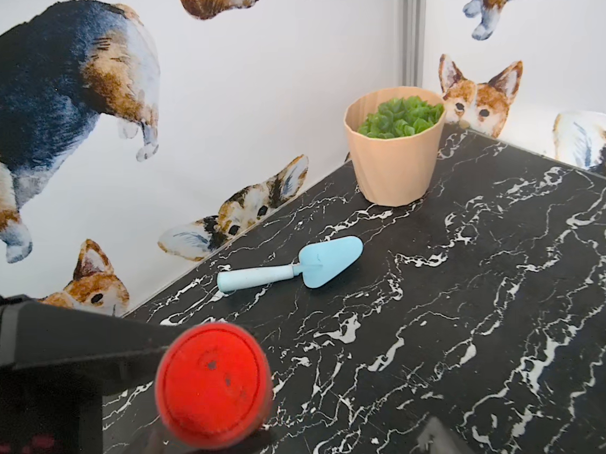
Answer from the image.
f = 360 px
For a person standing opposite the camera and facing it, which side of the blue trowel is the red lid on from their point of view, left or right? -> right
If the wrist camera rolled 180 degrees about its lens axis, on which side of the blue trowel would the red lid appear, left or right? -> right
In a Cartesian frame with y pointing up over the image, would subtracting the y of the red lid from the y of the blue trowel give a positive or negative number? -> positive
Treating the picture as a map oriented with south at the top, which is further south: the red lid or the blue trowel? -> the blue trowel
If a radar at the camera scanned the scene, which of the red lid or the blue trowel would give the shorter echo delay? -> the red lid
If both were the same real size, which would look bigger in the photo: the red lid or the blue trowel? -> the red lid
